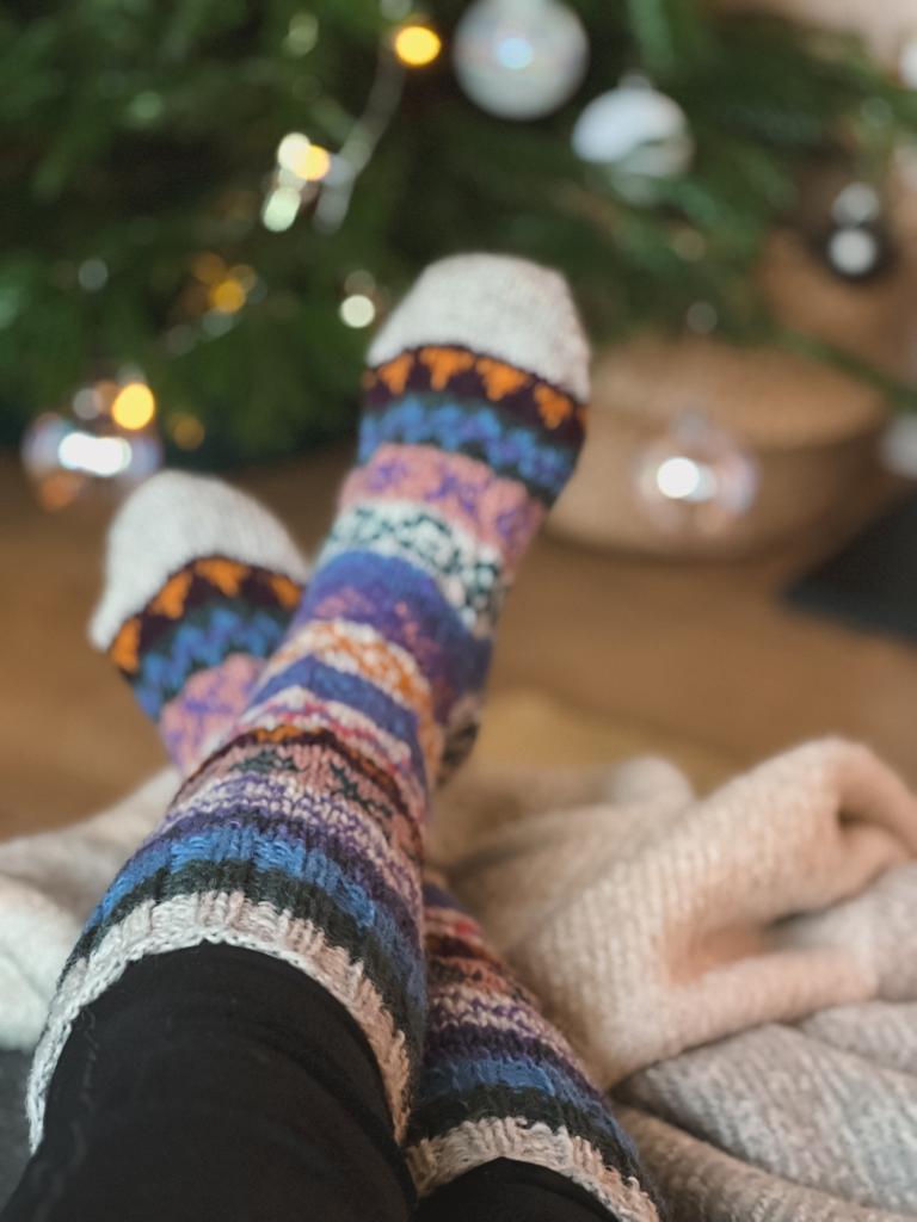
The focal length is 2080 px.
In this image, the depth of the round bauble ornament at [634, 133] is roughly 1.3 metres.
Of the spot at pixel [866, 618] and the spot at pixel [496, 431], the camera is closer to the spot at pixel [496, 431].
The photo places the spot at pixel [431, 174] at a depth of 1.4 metres.
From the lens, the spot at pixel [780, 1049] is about 0.8 metres away.
